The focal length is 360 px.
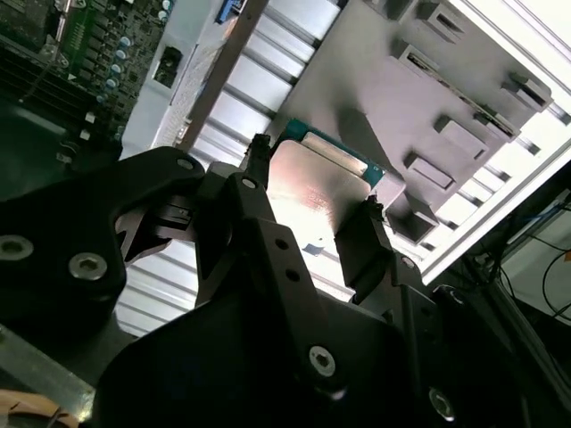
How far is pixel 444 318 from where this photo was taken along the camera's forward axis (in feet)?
0.335

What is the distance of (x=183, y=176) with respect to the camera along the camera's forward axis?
0.101 meters

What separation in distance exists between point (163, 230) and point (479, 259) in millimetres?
1615

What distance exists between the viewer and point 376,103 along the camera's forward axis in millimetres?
350

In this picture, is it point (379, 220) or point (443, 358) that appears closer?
point (443, 358)

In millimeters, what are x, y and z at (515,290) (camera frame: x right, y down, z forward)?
(958, 323, 1452)

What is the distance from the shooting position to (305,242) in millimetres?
156

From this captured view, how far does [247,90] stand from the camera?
35.2 centimetres

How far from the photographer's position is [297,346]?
62 millimetres

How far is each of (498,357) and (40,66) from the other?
1.309ft

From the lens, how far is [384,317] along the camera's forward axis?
9.4 cm

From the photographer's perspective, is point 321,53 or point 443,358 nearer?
point 443,358

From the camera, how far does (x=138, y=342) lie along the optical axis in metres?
0.061

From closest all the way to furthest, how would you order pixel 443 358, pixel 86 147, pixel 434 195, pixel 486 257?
pixel 443 358 < pixel 86 147 < pixel 434 195 < pixel 486 257

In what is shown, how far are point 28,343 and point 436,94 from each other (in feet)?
1.216

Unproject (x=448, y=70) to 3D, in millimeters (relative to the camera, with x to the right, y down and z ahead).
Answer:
(155, -134, 332)

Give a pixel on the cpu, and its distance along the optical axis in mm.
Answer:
(315, 189), 144 mm

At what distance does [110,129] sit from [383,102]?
27.2cm
